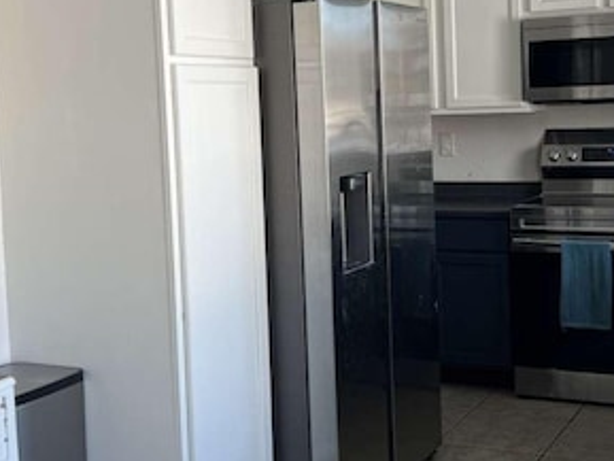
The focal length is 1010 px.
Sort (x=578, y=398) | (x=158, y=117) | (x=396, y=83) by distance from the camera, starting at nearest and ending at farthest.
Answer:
1. (x=158, y=117)
2. (x=396, y=83)
3. (x=578, y=398)

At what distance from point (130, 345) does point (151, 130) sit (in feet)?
2.00

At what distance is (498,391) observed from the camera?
15.8ft

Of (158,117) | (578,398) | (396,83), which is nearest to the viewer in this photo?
(158,117)

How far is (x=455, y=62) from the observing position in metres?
4.95

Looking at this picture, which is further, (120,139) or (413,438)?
(413,438)

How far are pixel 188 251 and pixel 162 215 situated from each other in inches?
4.8

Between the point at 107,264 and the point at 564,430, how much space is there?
2.21 m

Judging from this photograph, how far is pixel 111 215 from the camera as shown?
2.90 metres

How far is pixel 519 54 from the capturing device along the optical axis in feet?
15.8

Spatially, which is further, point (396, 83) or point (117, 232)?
point (396, 83)

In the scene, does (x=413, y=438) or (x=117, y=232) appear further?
(x=413, y=438)

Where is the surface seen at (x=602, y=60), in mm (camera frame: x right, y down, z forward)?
(1381, -795, 4595)

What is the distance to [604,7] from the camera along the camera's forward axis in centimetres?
455

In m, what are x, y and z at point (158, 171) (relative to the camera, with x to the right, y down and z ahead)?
(-0.40, -0.16, 2.80)

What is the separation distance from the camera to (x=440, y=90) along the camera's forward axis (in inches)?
197

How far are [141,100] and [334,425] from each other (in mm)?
1193

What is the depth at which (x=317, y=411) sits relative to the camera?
10.6 feet

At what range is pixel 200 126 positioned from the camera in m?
2.86

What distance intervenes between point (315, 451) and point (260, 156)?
0.95 meters

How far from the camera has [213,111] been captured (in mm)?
2913

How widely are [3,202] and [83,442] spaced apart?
0.74m

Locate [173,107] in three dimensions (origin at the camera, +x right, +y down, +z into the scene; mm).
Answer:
(-359, -335, 2761)
